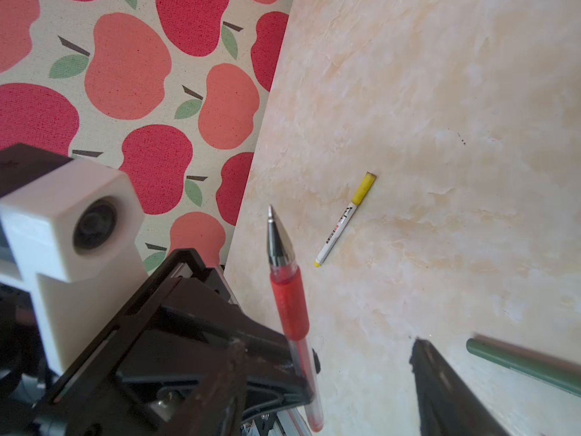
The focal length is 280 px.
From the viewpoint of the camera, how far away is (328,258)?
0.38m

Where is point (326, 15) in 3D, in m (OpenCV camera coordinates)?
(0.067, -0.342, 0.478)

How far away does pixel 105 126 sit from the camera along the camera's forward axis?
23.69 inches

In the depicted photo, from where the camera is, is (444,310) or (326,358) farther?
(326,358)

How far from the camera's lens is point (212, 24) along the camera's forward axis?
0.63 meters

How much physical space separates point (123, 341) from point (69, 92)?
60.0cm

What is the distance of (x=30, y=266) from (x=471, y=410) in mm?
138

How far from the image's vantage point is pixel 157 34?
1.953ft

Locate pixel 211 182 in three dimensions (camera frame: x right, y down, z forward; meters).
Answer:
(-0.187, -0.084, 0.716)

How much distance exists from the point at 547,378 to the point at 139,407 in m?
0.22

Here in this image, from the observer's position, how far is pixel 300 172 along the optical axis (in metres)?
0.48

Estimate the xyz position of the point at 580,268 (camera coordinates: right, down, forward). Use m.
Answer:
(0.180, 0.030, 0.154)

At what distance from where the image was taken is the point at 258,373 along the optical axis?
0.13 m

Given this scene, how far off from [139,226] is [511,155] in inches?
9.74

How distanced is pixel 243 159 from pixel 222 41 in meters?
0.26

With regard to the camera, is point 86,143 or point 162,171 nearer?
point 86,143

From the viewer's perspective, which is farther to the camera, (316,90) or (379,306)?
(316,90)

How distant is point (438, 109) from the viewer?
255 millimetres

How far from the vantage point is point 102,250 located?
121 mm

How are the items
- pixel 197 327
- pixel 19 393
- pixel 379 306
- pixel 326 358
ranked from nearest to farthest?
pixel 197 327, pixel 19 393, pixel 379 306, pixel 326 358

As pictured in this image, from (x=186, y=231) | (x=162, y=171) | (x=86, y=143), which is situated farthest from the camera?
(x=186, y=231)

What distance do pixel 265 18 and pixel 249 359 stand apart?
750 millimetres

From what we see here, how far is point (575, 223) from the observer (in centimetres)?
15.8
